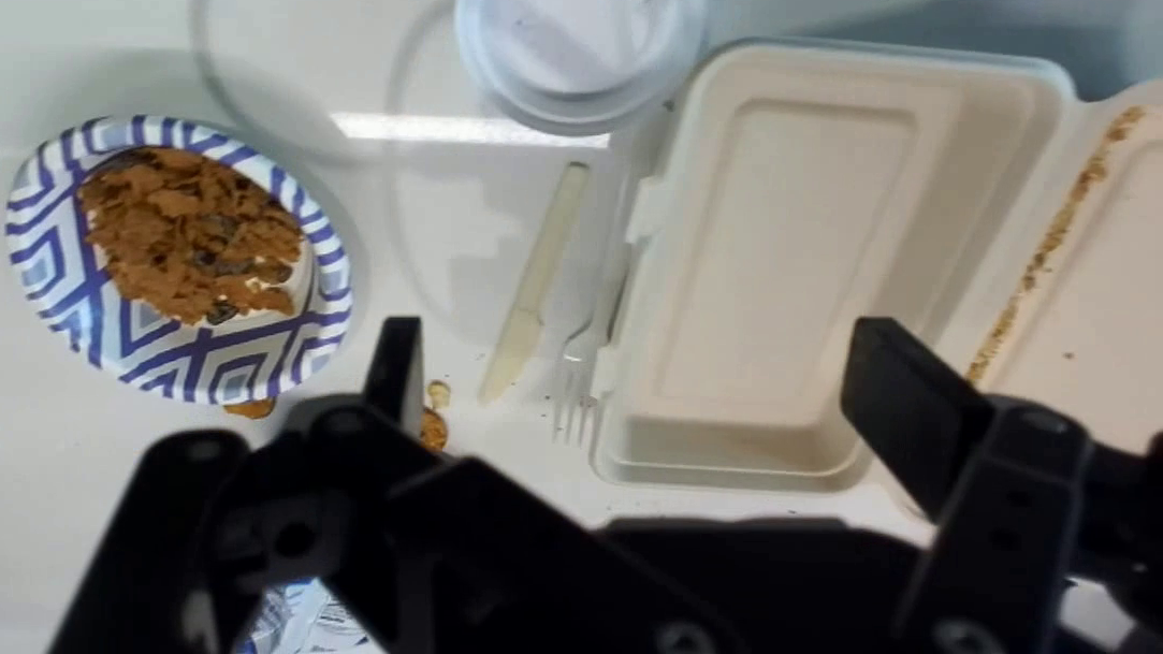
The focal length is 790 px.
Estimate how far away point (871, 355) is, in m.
0.151
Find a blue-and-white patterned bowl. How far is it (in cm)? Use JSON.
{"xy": [235, 362], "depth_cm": 38.7}
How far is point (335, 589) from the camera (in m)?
0.114
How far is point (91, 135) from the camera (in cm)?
31.0
